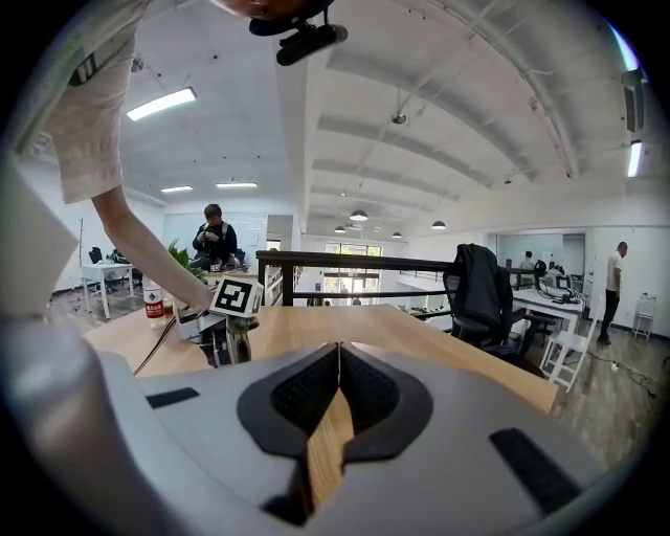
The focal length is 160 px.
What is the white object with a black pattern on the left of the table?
It is a white block with a square black-and-white marker on it, held by a person's hand.

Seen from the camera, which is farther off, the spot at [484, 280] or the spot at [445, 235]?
The farther one is the spot at [445, 235].

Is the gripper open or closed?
The gripper looks closed or nearly so, with its finger tips meeting.

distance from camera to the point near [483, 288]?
It's about 2.9 feet away.

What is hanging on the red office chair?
The chair is black, not red; a dark garment hangs on it.

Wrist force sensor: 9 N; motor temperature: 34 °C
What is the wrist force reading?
9 N

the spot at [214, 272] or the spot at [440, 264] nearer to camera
That would be the spot at [440, 264].

